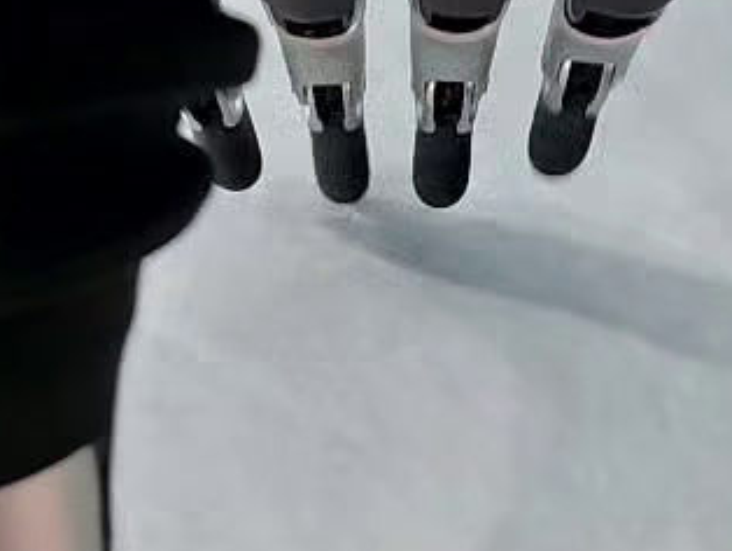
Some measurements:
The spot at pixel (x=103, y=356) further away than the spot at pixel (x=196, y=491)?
no
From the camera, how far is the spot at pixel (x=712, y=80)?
298 millimeters
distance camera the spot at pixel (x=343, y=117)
192 millimeters
